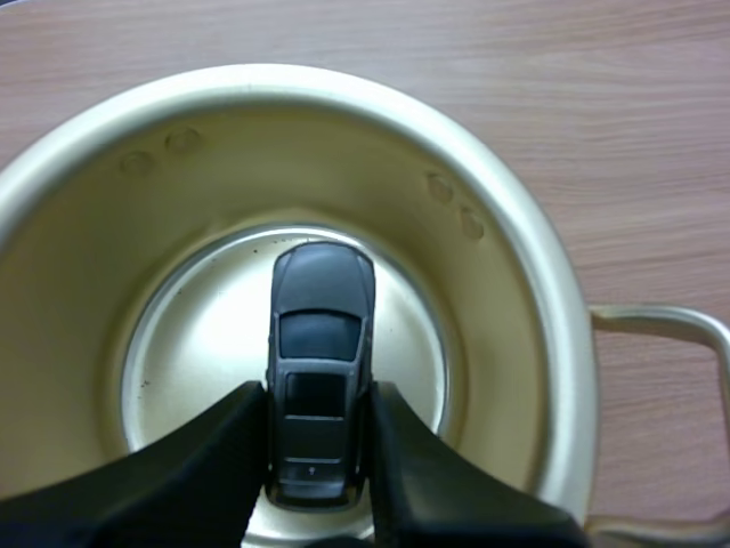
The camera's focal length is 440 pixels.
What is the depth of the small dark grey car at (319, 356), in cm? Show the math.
Actual span: about 6.6 cm
Edges: (311, 509), (326, 243)
Span in pixels = sqrt((326 - 311)^2 + (509 - 243)^2) = 266 px
Distance = focal length * actual span / span in pixels = 440 * 6.6 / 266 = 10.9 cm
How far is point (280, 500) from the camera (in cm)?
11.0
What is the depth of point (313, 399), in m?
0.104
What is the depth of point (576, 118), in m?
0.208
